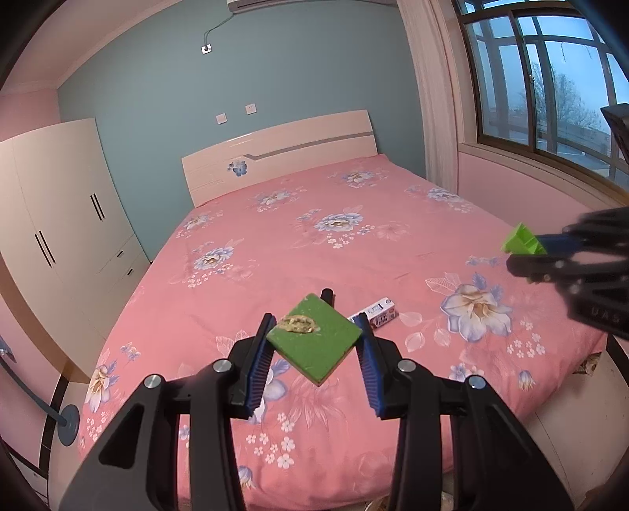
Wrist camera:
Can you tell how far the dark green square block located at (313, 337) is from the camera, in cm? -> Approximately 9.3 centimetres.
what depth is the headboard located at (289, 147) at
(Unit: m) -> Roughly 1.917 metres.
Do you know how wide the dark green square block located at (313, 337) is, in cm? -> Something like 2.9 centimetres.
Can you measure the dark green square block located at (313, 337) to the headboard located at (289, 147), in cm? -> Roughly 210.0 centimetres.
